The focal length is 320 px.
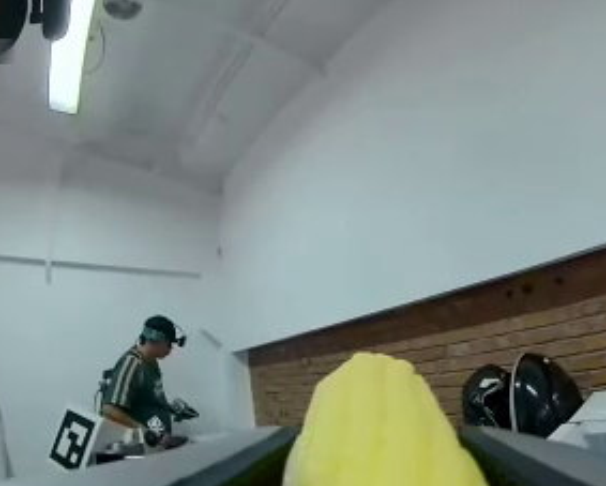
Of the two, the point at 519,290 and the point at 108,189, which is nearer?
the point at 519,290

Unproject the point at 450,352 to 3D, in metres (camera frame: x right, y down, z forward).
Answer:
(0.571, 0.438, 1.141)

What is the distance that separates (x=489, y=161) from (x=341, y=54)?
4.264ft

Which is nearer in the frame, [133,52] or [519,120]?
[519,120]

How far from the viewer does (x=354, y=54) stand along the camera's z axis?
172.5cm

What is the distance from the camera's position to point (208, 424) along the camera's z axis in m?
2.374

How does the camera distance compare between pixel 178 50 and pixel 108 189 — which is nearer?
pixel 178 50

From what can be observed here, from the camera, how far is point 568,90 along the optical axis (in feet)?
2.453

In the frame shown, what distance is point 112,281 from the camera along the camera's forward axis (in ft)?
8.012

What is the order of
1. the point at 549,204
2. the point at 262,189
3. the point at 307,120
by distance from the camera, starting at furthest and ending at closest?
the point at 262,189, the point at 307,120, the point at 549,204

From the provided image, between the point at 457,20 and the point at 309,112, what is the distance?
1.071 m

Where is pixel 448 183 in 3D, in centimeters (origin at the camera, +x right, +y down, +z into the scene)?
(53.0, -23.1, 110.7)

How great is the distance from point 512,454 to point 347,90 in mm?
1890

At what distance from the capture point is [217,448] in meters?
0.090

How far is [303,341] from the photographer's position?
2019 millimetres

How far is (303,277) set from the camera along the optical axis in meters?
1.840

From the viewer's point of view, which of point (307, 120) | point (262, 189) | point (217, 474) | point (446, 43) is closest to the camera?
point (217, 474)

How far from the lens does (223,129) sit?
8.392ft

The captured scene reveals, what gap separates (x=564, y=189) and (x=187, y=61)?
7.500 feet

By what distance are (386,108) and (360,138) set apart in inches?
7.90

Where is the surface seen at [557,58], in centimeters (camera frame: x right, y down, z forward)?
(80.1, -64.3, 78.0)

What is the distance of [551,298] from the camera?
840 mm

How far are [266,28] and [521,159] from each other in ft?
5.308
